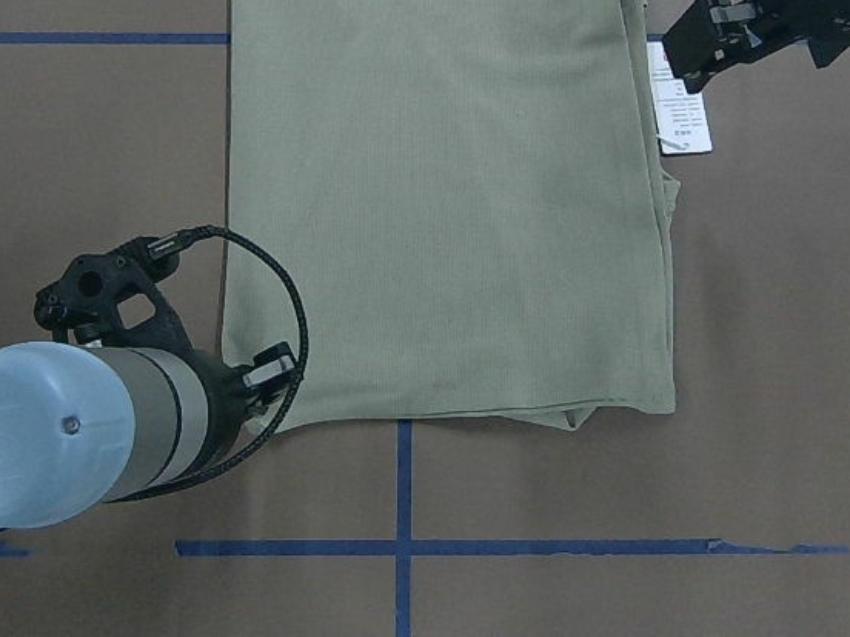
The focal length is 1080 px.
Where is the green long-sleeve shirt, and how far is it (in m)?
(450, 200), 0.850 m
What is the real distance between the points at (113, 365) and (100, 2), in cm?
48.9
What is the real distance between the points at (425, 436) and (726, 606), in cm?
23.8
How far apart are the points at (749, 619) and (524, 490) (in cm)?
17.5
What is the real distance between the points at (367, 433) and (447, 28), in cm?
33.6
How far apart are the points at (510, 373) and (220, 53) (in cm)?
35.3
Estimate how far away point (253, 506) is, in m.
0.766
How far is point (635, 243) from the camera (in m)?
0.830
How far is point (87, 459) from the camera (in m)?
0.447
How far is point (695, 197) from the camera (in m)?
0.853
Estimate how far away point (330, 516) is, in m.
0.766
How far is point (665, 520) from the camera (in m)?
0.767
